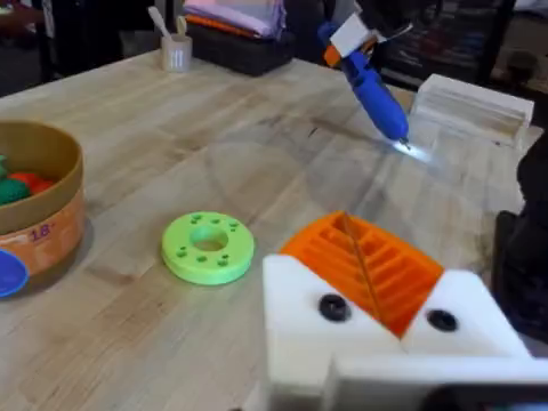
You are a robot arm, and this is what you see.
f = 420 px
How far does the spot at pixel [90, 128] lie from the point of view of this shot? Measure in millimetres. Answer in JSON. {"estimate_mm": 574}
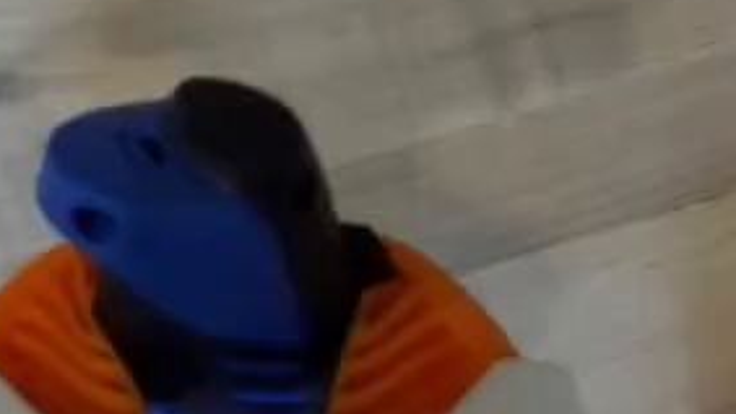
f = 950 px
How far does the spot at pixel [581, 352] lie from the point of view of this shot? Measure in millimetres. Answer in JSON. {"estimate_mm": 363}
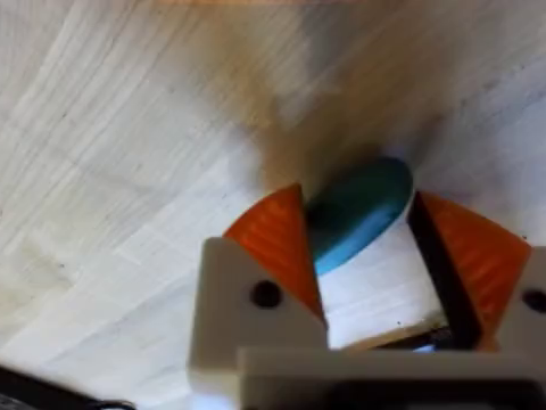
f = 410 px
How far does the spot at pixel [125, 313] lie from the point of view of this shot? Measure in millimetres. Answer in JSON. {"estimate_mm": 280}
